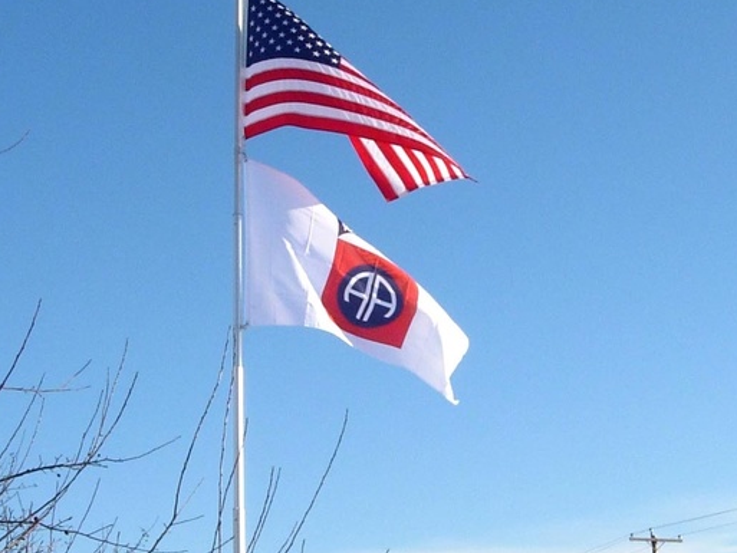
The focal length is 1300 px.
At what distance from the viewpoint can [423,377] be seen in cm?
1050

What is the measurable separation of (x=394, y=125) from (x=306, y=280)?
1687 millimetres

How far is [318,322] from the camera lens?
32.9 ft

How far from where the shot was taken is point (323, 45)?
36.3 feet

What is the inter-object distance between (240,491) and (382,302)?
10.5 feet

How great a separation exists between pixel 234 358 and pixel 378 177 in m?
2.33

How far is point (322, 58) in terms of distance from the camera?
10.9m

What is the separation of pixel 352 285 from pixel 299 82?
5.78 ft

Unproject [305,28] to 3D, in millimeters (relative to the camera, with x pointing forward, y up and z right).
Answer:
(11066, 2092, -535)

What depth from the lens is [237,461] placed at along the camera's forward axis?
6.22 meters

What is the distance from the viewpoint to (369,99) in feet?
35.7

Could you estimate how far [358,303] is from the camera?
10314mm

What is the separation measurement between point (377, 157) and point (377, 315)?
4.50 ft

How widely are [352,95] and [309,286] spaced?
1.78 metres

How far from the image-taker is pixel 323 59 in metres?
10.9

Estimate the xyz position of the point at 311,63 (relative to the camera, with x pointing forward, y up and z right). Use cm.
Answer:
(1086, 176, -48)

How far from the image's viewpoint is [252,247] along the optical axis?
32.7 ft

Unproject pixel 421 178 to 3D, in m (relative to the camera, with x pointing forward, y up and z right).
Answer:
(10.93, 0.81, 0.44)
